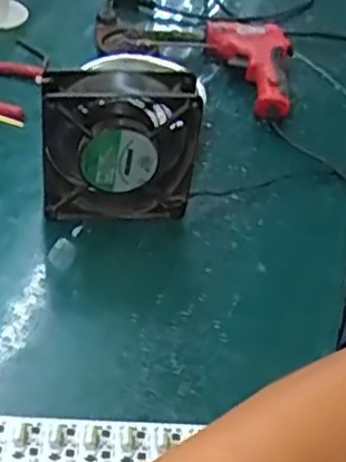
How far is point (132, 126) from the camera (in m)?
0.53
